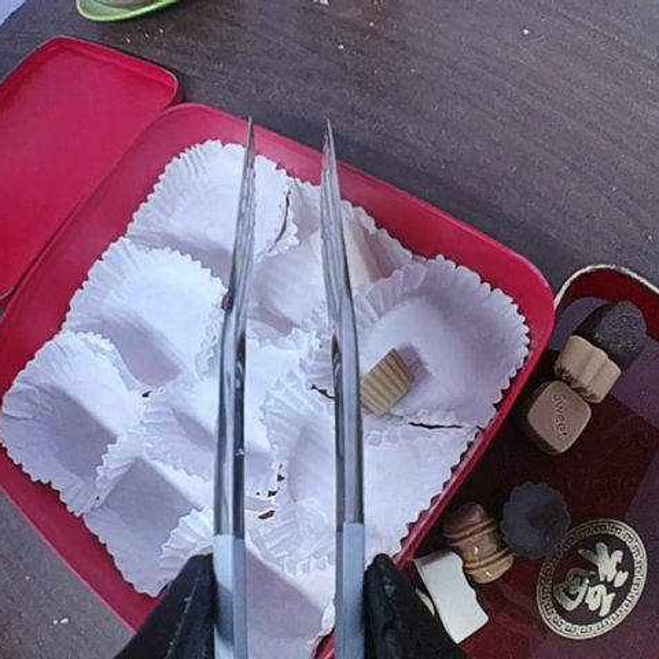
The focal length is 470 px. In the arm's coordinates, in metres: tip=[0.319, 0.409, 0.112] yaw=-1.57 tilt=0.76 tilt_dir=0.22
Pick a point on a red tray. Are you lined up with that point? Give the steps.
Red tray: pixel (427, 232)
Going straight down, the gripper lands at: (334, 532)
Error right in the picture: about 0.044 m
Error up in the picture: about 0.109 m
Picture right, in the arm's axes = (cos(yaw), sin(yaw)) = (cos(-1.57), sin(-1.57)) = (0.001, -1.000)
Picture up, in the arm's axes = (-sin(yaw), cos(yaw)) = (1.000, 0.001)
Move = error right * picture right + error up * picture up = 0.044 * (0.001, -1.000) + 0.109 * (1.000, 0.001) = (0.109, -0.044) m
Target = tip + move = (0.319, 0.409) + (0.109, -0.044) = (0.428, 0.365) m
Distance to move = sqrt(0.109^2 + (-0.044)^2) = 0.118 m
Lined up (within 0.02 m)? 0.118 >= 0.02, so no
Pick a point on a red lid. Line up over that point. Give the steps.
Red lid: pixel (58, 124)
Going straight down, the gripper lands at: (334, 532)
Error right in the picture: about -0.181 m
Error up in the picture: about 0.254 m
Picture right, in the arm's axes = (cos(yaw), sin(yaw)) = (cos(-1.57), sin(-1.57)) = (0.001, -1.000)
Picture up, in the arm's axes = (-sin(yaw), cos(yaw)) = (1.000, 0.001)
Move = error right * picture right + error up * picture up = -0.181 * (0.001, -1.000) + 0.254 * (1.000, 0.001) = (0.254, 0.181) m
Target = tip + move = (0.319, 0.409) + (0.254, 0.181) = (0.573, 0.590) m
Distance to move = sqrt(0.254^2 + 0.181^2) = 0.312 m
Lined up to begin with (within 0.02 m)? 0.312 >= 0.02, so no
